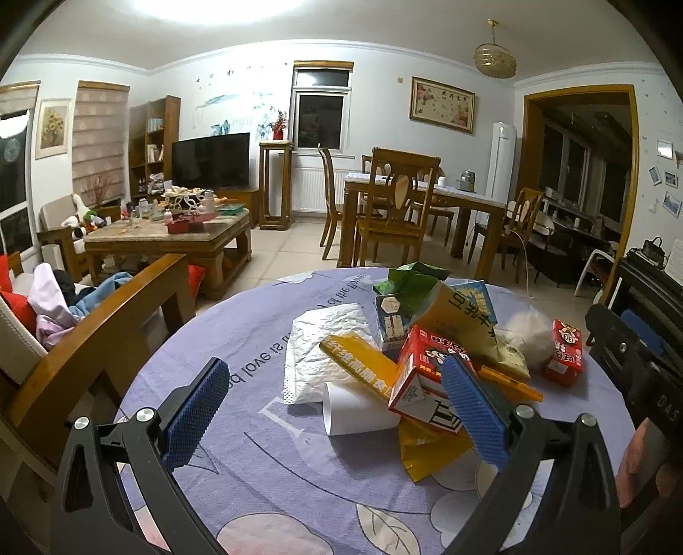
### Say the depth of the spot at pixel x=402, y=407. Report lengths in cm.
14.1 cm

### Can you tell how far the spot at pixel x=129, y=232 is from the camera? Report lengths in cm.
156.5 cm

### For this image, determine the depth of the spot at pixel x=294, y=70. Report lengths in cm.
269.4 cm

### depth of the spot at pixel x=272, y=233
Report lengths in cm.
302.0 cm

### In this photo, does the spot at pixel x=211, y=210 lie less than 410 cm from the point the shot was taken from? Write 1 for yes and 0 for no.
1

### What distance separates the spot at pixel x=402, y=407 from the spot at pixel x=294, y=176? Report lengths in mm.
3548 mm

